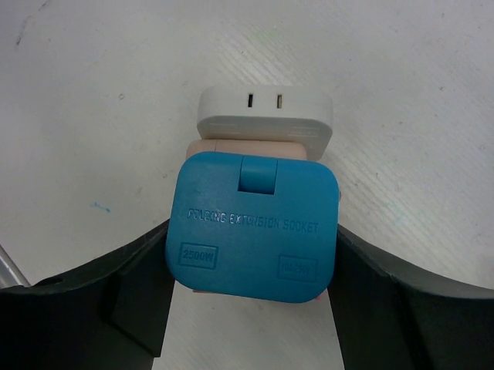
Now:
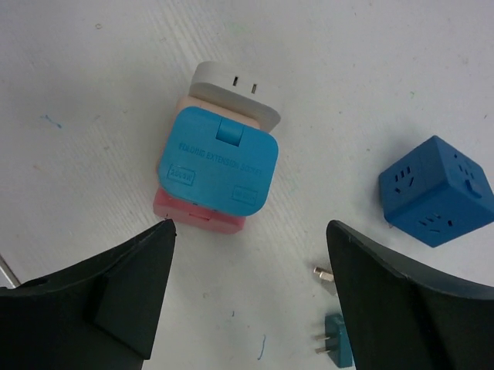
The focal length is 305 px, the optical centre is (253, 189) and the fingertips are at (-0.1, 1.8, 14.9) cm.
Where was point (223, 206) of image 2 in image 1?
[268, 291]
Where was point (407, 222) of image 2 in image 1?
out of view
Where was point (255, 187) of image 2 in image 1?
[313, 253]
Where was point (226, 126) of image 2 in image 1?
[251, 168]
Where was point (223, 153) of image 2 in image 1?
[253, 209]
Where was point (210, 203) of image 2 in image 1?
[248, 290]
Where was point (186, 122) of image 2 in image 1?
[193, 177]
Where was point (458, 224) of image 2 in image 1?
out of view
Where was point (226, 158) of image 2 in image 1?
[258, 216]
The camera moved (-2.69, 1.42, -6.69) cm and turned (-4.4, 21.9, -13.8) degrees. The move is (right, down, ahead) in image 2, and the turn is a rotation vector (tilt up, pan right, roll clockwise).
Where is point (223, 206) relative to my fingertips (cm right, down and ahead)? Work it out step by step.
Match in image 1: (268, 291)
Lens distortion: small
Corrected for the turn = (268, 291) rotated by (4.4, -21.9, 13.8) degrees = (126, 258)
Disparity in x = 126 - 223 = -97 px
Pixels from centre = 126 - 253 = -127 px
Depth = (focal length * move right - pixels from centre * move ahead) / disparity = (305 * (-2.69) - (-127) * (-6.69)) / (-97) = (-820.45 - 849.63) / (-97) = -1670.08 / (-97) = 17.2 cm
Right of the camera = (x - centre x) * depth / focal length = (223 - 253) * 17.2 / 305 = -1.7 cm
Down from the camera = (y - centre y) * depth / focal length = (206 - 189) * 17.2 / 305 = 1.0 cm
Offset = (right, down, depth) - fingertips = (-1.7, 1.0, 17.2) - (-0.1, 1.8, 14.9) = (-1.6, -0.8, 2.3) cm
Between the fingers? no
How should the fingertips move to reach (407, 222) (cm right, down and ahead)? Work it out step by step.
Match in image 1: out of view, so can't triangulate
Depth ≈ 24.2 cm
Right of the camera ≈ 12.4 cm
Down from the camera ≈ 2.6 cm
Offset = (right, down, depth) - fingertips = (12.4, 2.6, 24.2) - (-0.1, 1.8, 14.9) = (12.5, 0.8, 9.3) cm
Between the fingers? no
